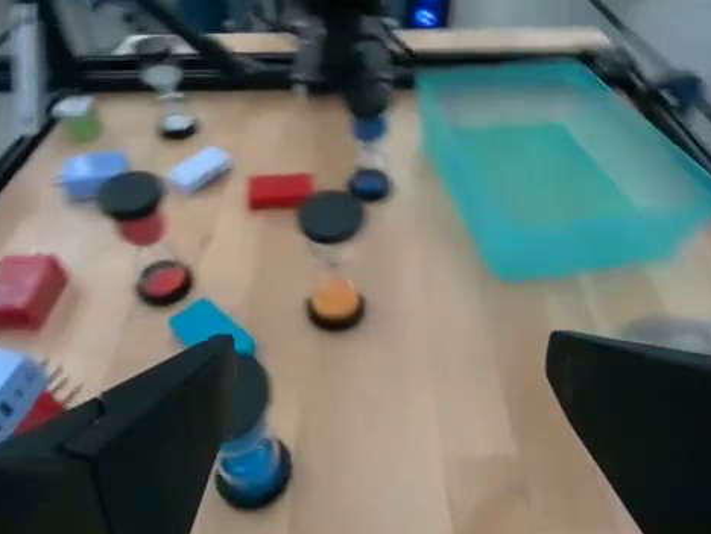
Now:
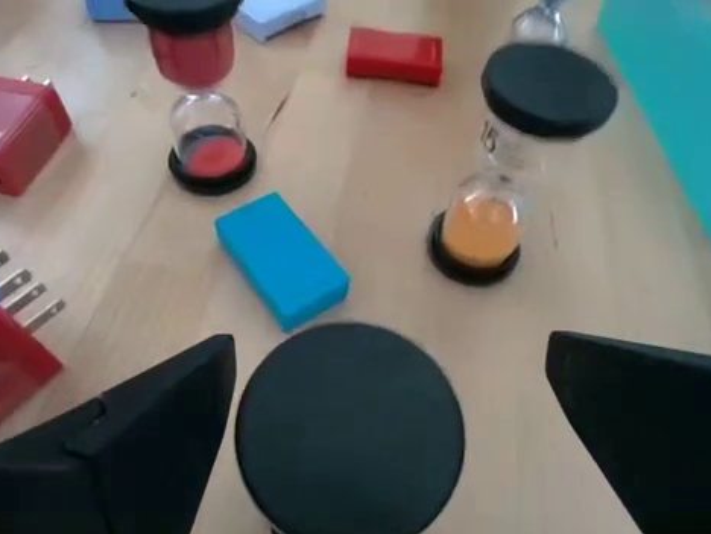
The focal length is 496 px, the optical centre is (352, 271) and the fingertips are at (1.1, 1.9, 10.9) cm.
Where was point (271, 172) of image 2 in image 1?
[202, 284]
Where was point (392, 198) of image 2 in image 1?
[282, 286]
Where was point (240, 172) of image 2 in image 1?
[182, 288]
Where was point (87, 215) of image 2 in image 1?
[86, 333]
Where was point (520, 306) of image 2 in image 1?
[367, 340]
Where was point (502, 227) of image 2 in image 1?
[344, 292]
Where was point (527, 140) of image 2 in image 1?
[326, 246]
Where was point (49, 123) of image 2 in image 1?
[55, 279]
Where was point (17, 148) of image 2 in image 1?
[37, 299]
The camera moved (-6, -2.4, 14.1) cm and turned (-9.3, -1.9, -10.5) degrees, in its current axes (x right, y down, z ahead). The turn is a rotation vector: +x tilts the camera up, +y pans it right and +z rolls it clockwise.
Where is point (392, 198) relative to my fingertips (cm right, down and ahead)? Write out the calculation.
Match in image 1: (282, 286)
Lens distortion: small
Without the rotation = (282, 286) rotated by (9.3, 1.9, 10.5) degrees = (304, 194)
Parallax in x = 304 − 392 = -88 px
Pixels from centre = 304 − 352 = -48 px
Depth = (focal length × move right − pixels from centre × move ahead) / parallax = (496 × (-6) − (-48) × 14.1) / (-88) = (-2976 − (-676.8)) / (-88) = -2299.2 / (-88) = 26.1 cm
Right of the camera = (x − centre x) × depth / focal length = (392 − 352) × 26.1 / 496 = 2.1 cm
Down from the camera = (y − centre y) × depth / focal length = (198 − 271) × 26.1 / 496 = -3.8 cm
From the fingertips = (right, down, depth) − fingertips = (2.1, -3.8, 26.1) − (1.1, 1.9, 10.9) = (1.0, -5.7, 15.2) cm
Between the fingers? no
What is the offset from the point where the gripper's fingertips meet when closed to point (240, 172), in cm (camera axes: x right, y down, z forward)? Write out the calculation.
Match in image 1: (182, 288)
Lens distortion: small
Without the rotation = (182, 288) rotated by (9.3, 1.9, 10.5) degrees = (205, 178)
Parallax in x = 205 − 240 = -35 px
Pixels from centre = 205 − 352 = -147 px
Depth = (focal length × move right − pixels from centre × move ahead) / parallax = (496 × (-6) − (-147) × 14.1) / (-35) = (-2976 − (-2072.7)) / (-35) = -903.3 / (-35) = 25.8 cm
Right of the camera = (x − centre x) × depth / focal length = (240 − 352) × 25.8 / 496 = -5.8 cm
Down from the camera = (y − centre y) × depth / focal length = (172 − 271) × 25.8 / 496 = -5.1 cm
From the fingertips = (right, down, depth) − fingertips = (-5.8, -5.1, 25.8) − (1.1, 1.9, 10.9) = (-6.9, -7.0, 14.9) cm
Between the fingers? no
